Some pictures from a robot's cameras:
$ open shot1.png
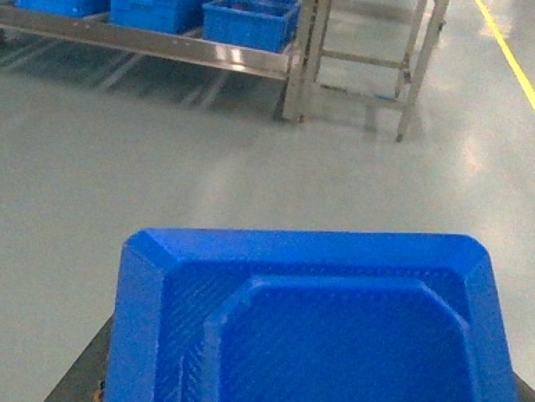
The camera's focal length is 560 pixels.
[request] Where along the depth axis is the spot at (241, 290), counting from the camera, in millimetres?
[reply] From the lens, the spot at (241, 290) is about 65 millimetres away.
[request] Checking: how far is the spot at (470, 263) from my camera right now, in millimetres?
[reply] In camera coordinates, the spot at (470, 263) has a depth of 71 millimetres.
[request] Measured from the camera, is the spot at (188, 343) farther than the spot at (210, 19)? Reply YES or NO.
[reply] NO.
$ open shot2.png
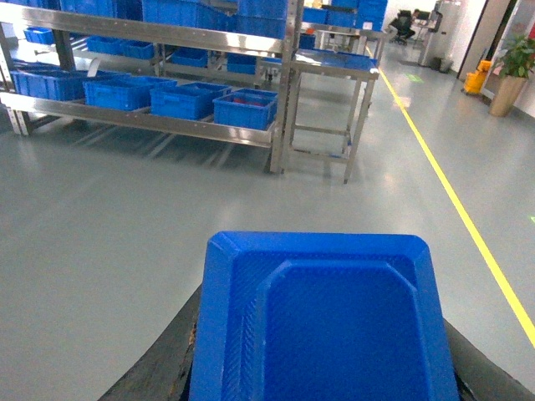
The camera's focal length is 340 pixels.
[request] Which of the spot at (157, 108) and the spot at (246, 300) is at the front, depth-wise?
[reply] The spot at (157, 108) and the spot at (246, 300) differ in depth, and the closer of them is the spot at (246, 300).
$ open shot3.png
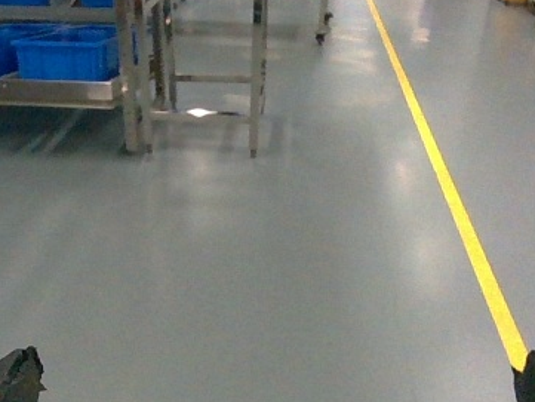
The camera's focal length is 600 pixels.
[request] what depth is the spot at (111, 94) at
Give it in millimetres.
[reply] Measured from the camera, the spot at (111, 94) is 2328 millimetres away.
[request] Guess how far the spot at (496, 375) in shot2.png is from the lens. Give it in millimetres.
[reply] The range from the camera to the spot at (496, 375) in shot2.png is 66 millimetres.
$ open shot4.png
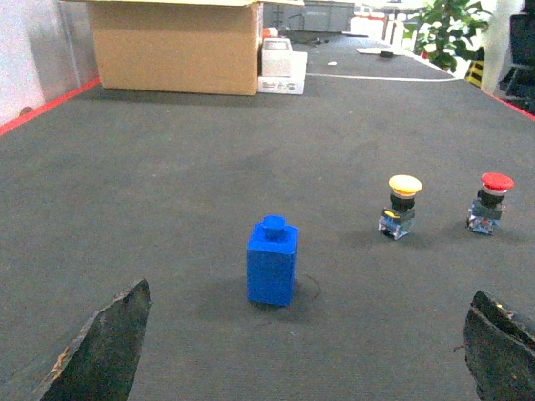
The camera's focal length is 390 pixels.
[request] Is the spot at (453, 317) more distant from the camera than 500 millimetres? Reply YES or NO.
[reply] NO.
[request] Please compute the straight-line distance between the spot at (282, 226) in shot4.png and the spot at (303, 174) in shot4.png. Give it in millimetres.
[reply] From the spot at (282, 226) in shot4.png to the spot at (303, 174) in shot4.png it is 329 millimetres.
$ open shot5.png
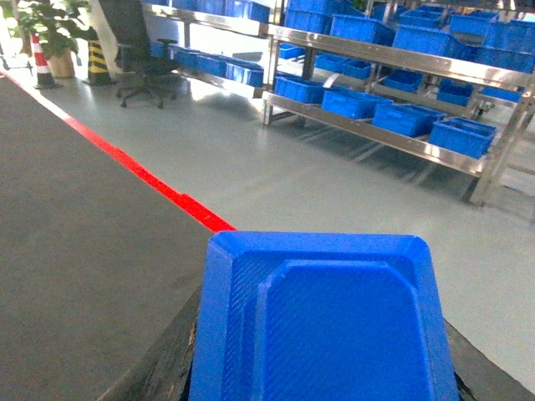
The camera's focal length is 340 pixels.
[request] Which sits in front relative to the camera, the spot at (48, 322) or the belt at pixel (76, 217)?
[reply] Of the spot at (48, 322) and the belt at pixel (76, 217), the shallower in depth is the spot at (48, 322).
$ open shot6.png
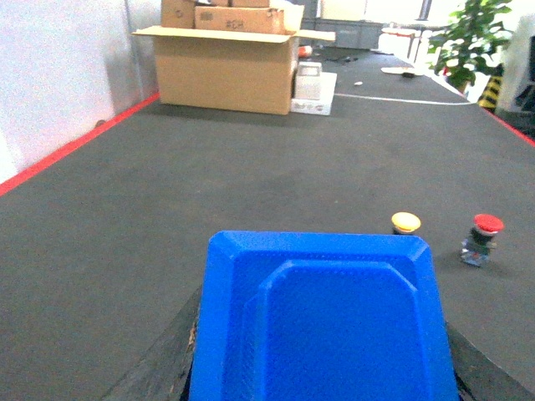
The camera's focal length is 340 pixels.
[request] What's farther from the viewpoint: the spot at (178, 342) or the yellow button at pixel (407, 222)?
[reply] For the spot at (178, 342) versus the yellow button at pixel (407, 222), the deeper object is the yellow button at pixel (407, 222).
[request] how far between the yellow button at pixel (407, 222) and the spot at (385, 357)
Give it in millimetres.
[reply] Measured point to point, the yellow button at pixel (407, 222) and the spot at (385, 357) are 462 millimetres apart.
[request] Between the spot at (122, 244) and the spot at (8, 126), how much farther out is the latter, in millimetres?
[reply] Relative to the camera, the spot at (8, 126) is deeper than the spot at (122, 244) by 162 millimetres.
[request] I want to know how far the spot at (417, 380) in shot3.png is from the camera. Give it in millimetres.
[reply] The camera's distance to the spot at (417, 380) in shot3.png comes out to 1460 millimetres.
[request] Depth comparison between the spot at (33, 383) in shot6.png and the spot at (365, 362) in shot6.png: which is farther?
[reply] In terms of distance to the camera, between the spot at (33, 383) in shot6.png and the spot at (365, 362) in shot6.png the larger belongs to the spot at (33, 383) in shot6.png.
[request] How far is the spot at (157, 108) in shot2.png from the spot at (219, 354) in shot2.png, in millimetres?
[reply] Between the spot at (157, 108) in shot2.png and the spot at (219, 354) in shot2.png, the distance is 2371 millimetres.
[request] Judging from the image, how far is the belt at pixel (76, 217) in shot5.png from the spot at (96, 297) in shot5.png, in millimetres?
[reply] The segment joining the belt at pixel (76, 217) in shot5.png and the spot at (96, 297) in shot5.png has a length of 199 millimetres.
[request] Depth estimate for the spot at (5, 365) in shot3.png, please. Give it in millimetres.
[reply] The depth of the spot at (5, 365) in shot3.png is 88 millimetres.
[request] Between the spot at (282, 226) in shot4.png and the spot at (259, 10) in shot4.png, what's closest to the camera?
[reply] Between the spot at (282, 226) in shot4.png and the spot at (259, 10) in shot4.png, the one closer to the camera is the spot at (282, 226) in shot4.png.
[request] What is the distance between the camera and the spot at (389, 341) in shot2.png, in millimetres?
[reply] The z-distance from the camera to the spot at (389, 341) in shot2.png is 63 millimetres.
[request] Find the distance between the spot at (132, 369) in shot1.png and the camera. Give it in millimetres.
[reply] Seen from the camera, the spot at (132, 369) in shot1.png lies at a depth of 64 millimetres.
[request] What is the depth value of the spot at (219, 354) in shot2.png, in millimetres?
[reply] The spot at (219, 354) in shot2.png is at a depth of 61 millimetres.
